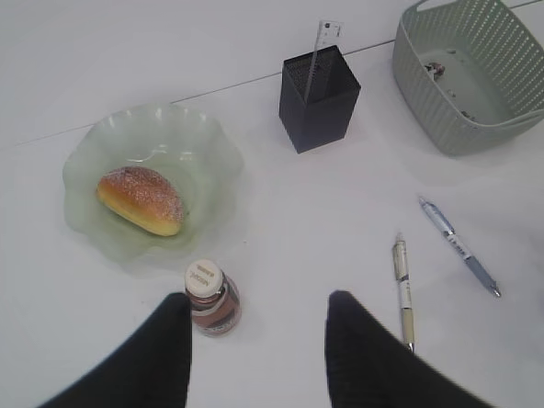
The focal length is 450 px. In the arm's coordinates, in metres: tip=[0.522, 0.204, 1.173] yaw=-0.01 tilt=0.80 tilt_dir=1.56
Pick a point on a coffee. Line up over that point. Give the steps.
Coffee: pixel (210, 296)
Spot straight below the gripper: (252, 392)
Error right in the picture ~ -0.038 m
Error up in the picture ~ 0.070 m
Picture right, in the arm's axes = (cos(yaw), sin(yaw)) = (cos(-0.01), sin(-0.01)) = (1.000, -0.010)
Picture up, in the arm's axes = (-sin(yaw), cos(yaw)) = (0.010, 1.000)
Move = error right * picture right + error up * picture up = -0.038 * (1.000, -0.010) + 0.070 * (0.010, 1.000) = (-0.037, 0.070) m
New position = tip + move = (0.522, 0.204) + (-0.037, 0.070) = (0.485, 0.274) m
Distance to move = sqrt((-0.037)**2 + 0.070**2) = 0.079 m
Lined up to begin with (within 0.02 m)? 0.079 >= 0.02, so no
